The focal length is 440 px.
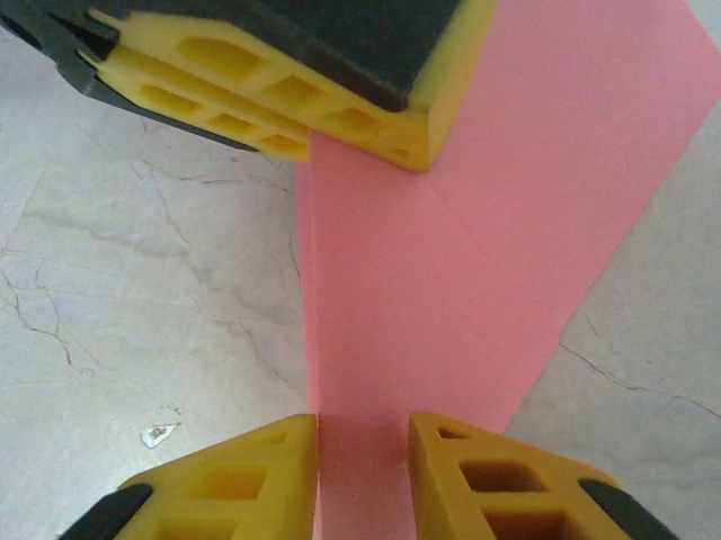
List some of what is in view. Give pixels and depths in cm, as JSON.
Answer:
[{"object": "paper", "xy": [451, 281], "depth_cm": 11.1}]

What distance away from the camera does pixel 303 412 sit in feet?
0.399

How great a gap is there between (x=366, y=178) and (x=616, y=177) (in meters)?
0.080

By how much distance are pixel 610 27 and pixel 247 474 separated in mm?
159

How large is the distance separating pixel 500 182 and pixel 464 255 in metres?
0.026

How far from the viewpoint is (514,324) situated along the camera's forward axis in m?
0.117

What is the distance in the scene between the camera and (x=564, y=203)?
0.407 feet

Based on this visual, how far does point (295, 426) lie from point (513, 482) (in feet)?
0.127

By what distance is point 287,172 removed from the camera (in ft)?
0.478

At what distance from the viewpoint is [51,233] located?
0.150 metres

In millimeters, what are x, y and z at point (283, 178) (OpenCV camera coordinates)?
(-24, -31, 145)

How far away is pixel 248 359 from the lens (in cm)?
12.8

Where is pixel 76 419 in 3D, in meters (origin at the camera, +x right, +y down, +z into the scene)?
(-0.082, 0.043, 0.129)

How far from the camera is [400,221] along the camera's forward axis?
4.03 inches

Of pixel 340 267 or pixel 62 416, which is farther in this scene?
pixel 62 416

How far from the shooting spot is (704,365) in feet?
0.368

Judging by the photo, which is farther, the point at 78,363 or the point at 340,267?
the point at 78,363

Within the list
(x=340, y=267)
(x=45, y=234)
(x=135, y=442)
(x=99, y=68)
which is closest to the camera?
(x=99, y=68)
